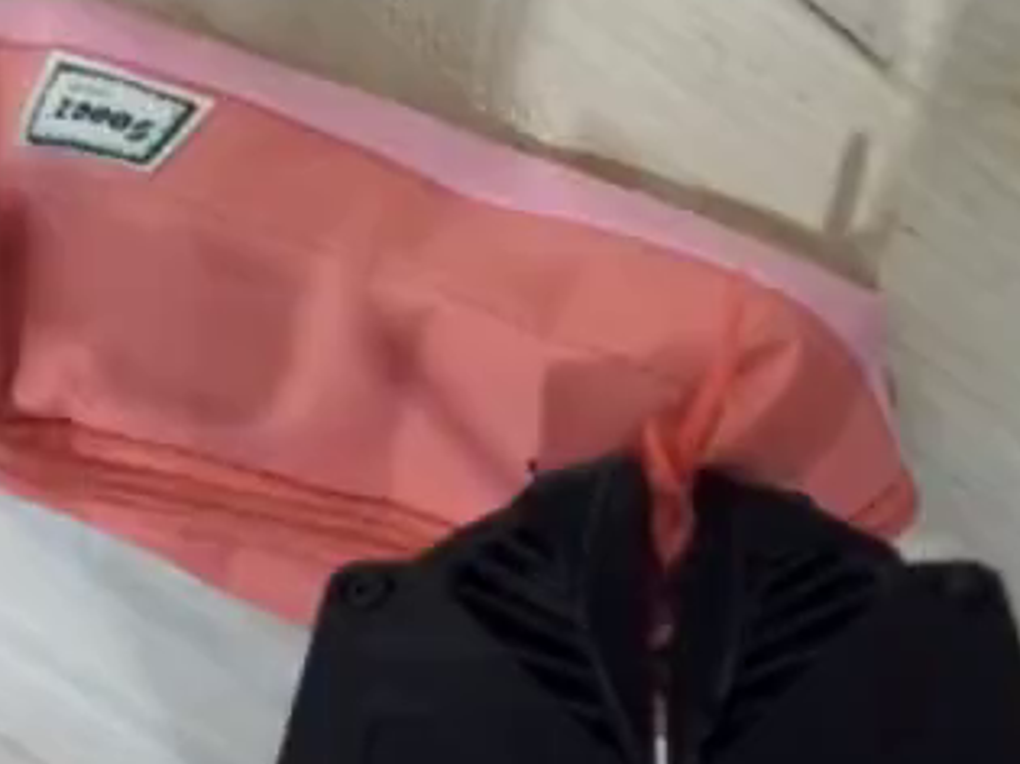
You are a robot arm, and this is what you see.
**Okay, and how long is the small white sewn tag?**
About 33mm.

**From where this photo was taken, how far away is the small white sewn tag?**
The camera is 229mm from the small white sewn tag.

